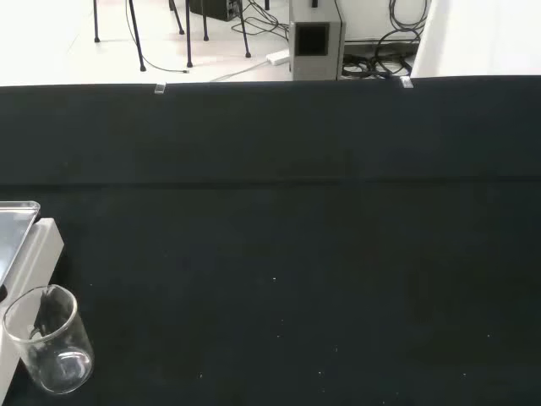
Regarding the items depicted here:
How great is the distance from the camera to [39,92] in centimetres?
100.1

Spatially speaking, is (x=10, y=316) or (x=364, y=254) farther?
(x=364, y=254)

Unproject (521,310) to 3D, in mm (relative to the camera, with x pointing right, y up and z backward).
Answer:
(295, -128, -621)

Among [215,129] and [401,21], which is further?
[401,21]

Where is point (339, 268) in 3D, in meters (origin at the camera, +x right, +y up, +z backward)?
(0.086, -0.084, -0.667)

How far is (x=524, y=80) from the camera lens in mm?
1058

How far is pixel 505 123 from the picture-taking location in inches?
36.85

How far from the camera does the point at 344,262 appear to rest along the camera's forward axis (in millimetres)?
675

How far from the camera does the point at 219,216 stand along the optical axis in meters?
0.740

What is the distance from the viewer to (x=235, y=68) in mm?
2479

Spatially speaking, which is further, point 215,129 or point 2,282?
point 215,129

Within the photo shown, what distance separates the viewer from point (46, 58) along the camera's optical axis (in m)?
2.533

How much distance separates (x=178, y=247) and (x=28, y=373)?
22.9 centimetres

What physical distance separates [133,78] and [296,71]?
0.765m

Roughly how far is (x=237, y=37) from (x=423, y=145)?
206.9 centimetres

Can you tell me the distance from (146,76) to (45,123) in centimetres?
156.2

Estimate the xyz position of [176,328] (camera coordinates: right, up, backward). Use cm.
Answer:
(-11.1, -14.4, -59.6)

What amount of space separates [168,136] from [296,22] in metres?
1.365

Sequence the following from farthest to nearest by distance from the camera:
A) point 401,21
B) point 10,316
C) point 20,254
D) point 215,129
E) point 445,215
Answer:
point 401,21 > point 215,129 > point 445,215 > point 20,254 > point 10,316

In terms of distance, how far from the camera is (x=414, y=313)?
2.020 feet

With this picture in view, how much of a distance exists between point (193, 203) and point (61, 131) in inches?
12.21

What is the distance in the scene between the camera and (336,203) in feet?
2.506

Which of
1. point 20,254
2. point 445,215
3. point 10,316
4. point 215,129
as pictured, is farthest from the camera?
point 215,129
